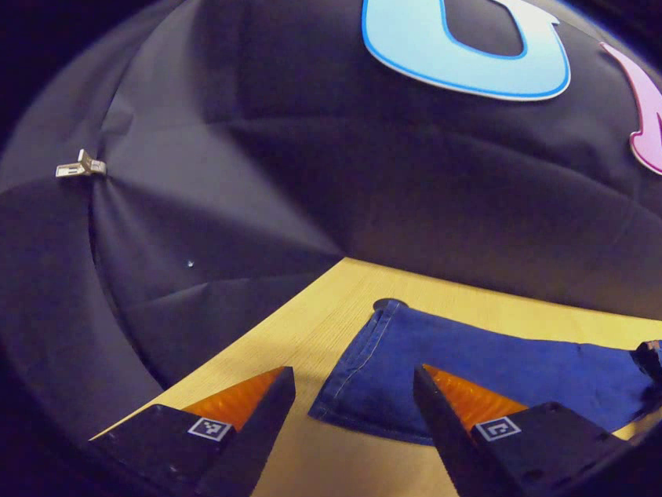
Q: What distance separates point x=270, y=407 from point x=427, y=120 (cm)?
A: 34.7 centimetres.
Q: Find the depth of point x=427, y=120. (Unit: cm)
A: 25.8 centimetres.
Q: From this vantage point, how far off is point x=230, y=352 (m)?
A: 0.253 metres.
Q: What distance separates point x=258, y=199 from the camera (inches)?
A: 17.3 inches.
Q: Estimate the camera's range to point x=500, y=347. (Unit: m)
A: 0.252 metres.
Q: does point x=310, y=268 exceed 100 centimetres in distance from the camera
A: No.
